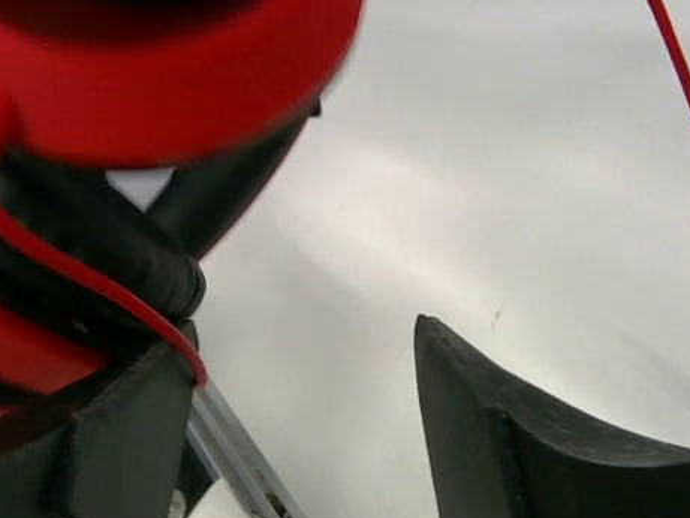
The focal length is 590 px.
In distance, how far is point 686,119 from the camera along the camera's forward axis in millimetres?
366

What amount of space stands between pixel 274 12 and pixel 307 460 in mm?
377

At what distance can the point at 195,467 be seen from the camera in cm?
48.2

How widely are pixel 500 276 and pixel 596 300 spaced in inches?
2.55

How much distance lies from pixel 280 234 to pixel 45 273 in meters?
0.45

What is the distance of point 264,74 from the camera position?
96 mm

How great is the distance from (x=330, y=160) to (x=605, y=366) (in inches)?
12.55

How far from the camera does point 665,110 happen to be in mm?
378

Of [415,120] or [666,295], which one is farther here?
[415,120]

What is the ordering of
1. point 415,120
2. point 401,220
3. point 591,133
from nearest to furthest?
point 591,133 < point 401,220 < point 415,120

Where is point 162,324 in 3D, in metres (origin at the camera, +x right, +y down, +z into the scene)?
(-0.039, 0.014, 0.127)

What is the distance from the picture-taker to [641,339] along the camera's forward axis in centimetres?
32.5

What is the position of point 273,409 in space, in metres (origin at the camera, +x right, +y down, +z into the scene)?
(-0.057, 0.118, 0.464)

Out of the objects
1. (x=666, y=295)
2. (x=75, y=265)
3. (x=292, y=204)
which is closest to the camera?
(x=75, y=265)

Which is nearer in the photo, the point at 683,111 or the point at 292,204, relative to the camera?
the point at 683,111

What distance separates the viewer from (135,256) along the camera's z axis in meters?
0.12

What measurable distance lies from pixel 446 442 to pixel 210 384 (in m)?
0.44

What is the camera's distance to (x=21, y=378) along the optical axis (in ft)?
0.36

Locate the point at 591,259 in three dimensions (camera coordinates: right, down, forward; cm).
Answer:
(14.9, 0.0, 36.2)

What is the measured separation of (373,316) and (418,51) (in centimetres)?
26.5

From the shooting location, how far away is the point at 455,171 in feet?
1.51

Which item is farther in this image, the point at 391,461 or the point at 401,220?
the point at 401,220

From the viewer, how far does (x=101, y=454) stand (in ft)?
0.27
